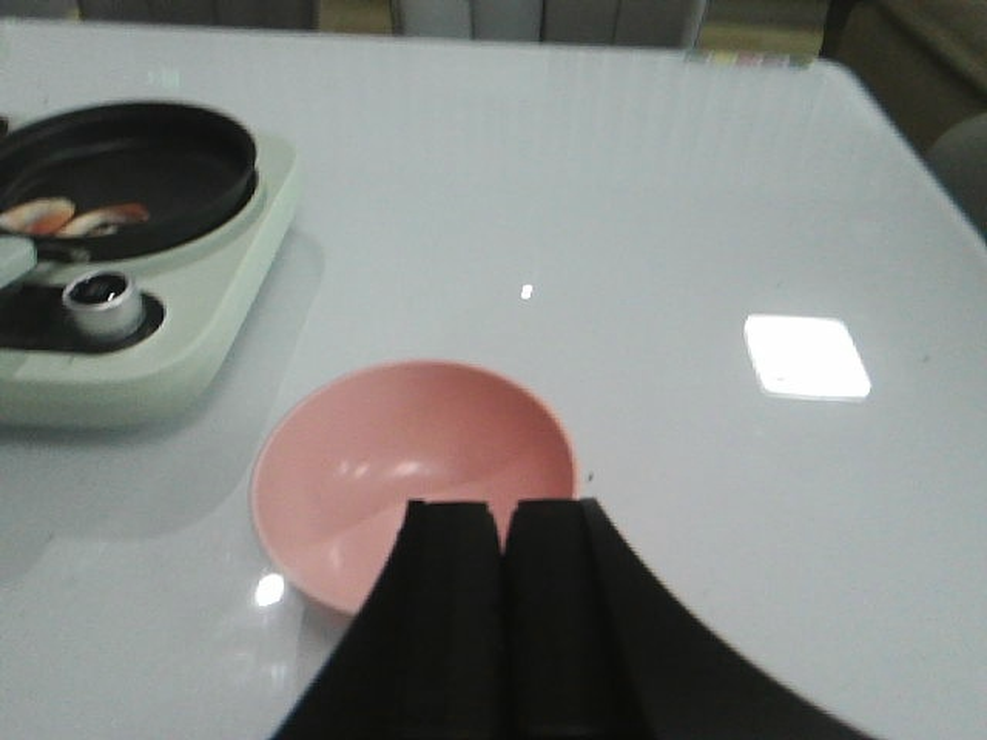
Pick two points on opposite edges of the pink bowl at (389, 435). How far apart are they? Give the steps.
Physical size ≈ 14.2 cm
Edge pixels: (260, 537), (539, 402)
Size in pixels = √((539 - 260)² + (537 - 402)²) = 310 px
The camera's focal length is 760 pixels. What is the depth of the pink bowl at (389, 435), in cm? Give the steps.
Depth = focal length · physical size / size in pixels = 760 · 14.2 / 310 = 34.8 cm
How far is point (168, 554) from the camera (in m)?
0.354
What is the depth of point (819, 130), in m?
0.764
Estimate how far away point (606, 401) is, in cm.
44.9
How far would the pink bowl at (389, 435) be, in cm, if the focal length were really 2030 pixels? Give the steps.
Depth = focal length · physical size / size in pixels = 2030 · 14.2 / 310 = 93.0 cm
